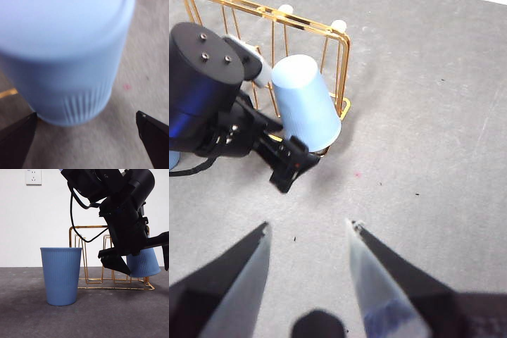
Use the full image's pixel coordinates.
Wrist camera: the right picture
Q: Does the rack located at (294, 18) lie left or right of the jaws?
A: left
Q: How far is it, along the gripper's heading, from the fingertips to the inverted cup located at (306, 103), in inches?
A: approx. 10.2 in
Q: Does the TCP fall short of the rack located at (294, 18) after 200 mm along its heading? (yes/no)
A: yes
